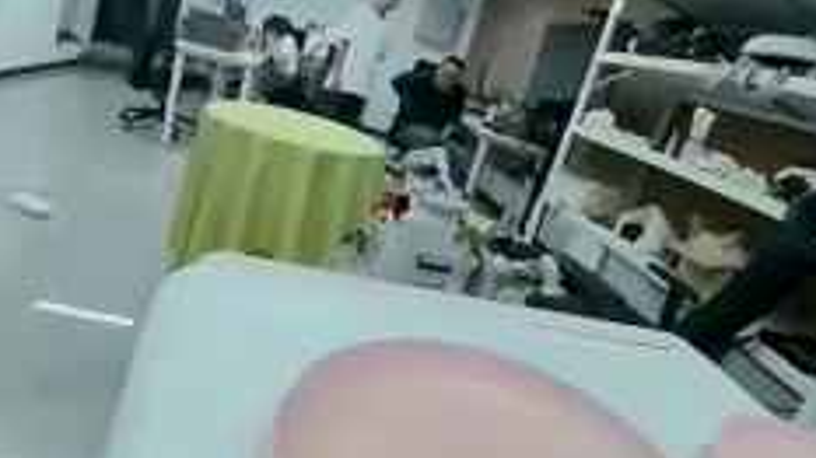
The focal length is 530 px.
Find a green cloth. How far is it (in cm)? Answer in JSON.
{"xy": [281, 180], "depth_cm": 145.3}
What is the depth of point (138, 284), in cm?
186.2
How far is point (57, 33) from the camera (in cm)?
499.6
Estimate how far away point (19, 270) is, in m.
1.637
